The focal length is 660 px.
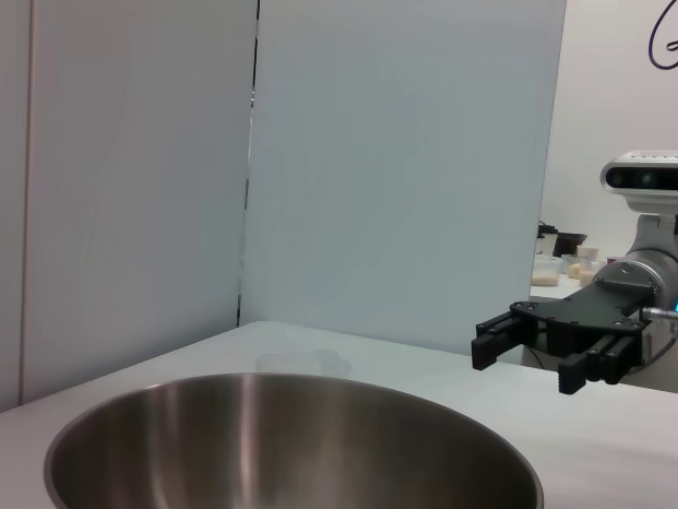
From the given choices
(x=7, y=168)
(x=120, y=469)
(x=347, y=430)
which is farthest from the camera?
(x=7, y=168)

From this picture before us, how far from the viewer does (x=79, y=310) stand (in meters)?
0.633

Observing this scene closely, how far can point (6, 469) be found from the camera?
0.448 meters

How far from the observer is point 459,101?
0.818 meters

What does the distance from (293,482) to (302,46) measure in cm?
63.4

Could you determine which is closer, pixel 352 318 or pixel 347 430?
pixel 347 430

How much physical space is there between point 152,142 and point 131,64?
0.273ft

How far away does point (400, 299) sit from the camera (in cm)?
86.9

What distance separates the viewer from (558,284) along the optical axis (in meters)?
1.929

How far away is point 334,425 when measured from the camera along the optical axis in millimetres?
400

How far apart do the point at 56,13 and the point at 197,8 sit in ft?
0.723

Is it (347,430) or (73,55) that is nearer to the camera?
(347,430)

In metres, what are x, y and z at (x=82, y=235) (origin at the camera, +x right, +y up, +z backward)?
(-0.240, 0.018, -0.624)

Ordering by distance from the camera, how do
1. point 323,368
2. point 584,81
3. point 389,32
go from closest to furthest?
point 323,368
point 389,32
point 584,81

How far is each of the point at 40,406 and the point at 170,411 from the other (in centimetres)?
25.0

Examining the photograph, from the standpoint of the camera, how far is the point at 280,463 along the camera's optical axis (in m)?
0.392

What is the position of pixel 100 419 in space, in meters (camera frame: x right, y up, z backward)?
(-0.117, -0.081, -0.327)

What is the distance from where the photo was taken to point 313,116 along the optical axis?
2.890 ft

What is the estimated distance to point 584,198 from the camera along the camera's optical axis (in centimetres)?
248.4

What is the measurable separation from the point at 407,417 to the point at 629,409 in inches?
15.53

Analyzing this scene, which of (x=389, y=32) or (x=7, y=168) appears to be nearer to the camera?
(x=7, y=168)

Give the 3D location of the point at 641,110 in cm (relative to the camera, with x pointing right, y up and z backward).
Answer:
(106.7, 50.8, -238.5)

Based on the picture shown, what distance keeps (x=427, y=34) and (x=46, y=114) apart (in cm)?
46.4
